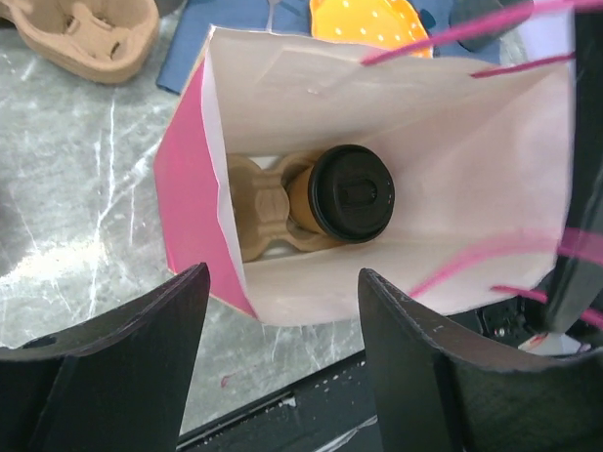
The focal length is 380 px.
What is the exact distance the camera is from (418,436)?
0.253 feet

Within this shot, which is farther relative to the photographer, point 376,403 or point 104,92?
point 104,92

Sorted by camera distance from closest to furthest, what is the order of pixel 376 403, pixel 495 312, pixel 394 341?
pixel 394 341
pixel 376 403
pixel 495 312

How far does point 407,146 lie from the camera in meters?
0.341

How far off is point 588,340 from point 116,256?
0.544 m

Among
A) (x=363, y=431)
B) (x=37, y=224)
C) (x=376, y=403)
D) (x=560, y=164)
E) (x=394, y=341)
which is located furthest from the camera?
(x=363, y=431)

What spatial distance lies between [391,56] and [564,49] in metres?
0.690

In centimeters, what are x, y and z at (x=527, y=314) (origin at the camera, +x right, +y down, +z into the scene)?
(32.6, 12.8, 54.9)

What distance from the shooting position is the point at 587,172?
12.2 cm

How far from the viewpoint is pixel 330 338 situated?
437 mm

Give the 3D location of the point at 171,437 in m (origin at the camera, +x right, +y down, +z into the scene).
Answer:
(-0.038, 0.062, 0.109)

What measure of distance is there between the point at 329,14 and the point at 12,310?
498 mm

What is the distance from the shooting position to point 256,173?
38.6cm

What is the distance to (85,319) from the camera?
34.2 centimetres

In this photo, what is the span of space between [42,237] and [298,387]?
0.957ft

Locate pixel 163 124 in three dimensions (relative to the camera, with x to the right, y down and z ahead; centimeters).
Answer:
(-14.7, -10.8, 40.5)

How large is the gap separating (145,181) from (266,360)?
22.5 centimetres

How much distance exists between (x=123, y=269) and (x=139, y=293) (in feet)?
0.088

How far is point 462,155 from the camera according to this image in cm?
30.1

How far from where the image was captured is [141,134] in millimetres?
393

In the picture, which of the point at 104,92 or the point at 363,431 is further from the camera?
the point at 363,431

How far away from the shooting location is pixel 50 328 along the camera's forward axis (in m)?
0.329

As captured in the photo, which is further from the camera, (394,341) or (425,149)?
(425,149)
